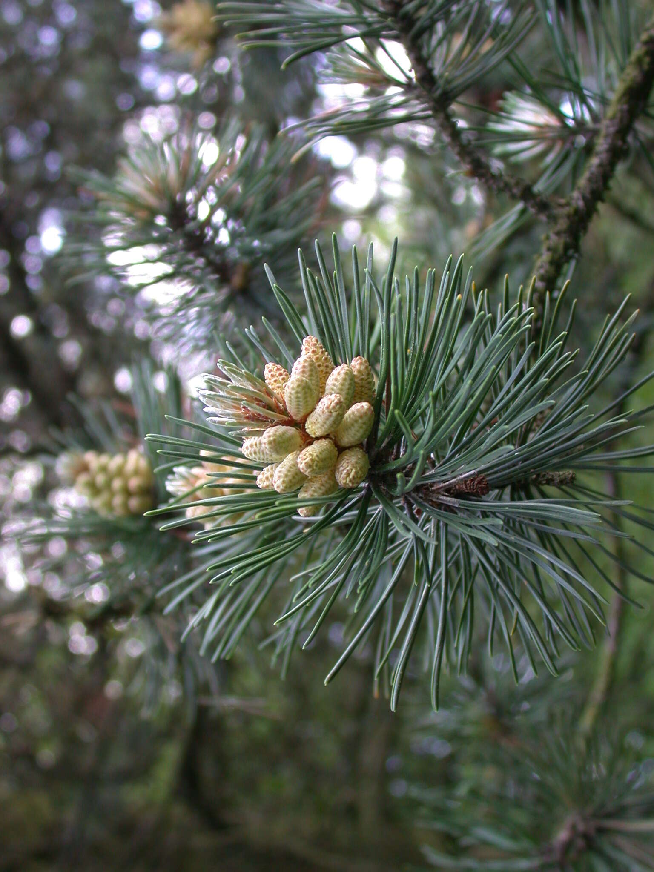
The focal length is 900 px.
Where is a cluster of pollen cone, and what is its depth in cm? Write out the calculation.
Pixel: (300, 421)
Endpoints: (207, 377), (366, 454)
Apparent size = √((366 - 207)² + (454 - 377)²) = 177 px
True size ≈ 3.7 cm
Distance = focal length × true size / apparent size = 900 × 3.7 / 177 = 18.8 cm
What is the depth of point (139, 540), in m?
0.289
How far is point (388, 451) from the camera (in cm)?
19.7
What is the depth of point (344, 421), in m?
0.186
